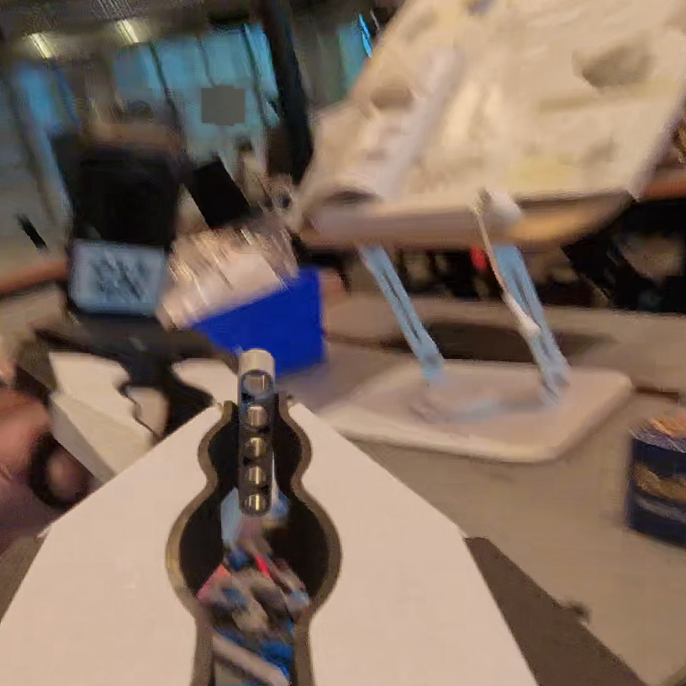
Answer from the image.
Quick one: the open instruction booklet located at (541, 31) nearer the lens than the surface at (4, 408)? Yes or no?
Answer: yes
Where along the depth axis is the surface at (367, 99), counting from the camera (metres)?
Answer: ~0.625m
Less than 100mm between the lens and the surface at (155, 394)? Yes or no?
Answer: no
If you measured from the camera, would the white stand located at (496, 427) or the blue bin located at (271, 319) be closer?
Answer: the white stand
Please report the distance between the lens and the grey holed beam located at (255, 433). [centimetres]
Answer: ~13.4cm
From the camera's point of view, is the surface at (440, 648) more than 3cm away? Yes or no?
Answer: yes
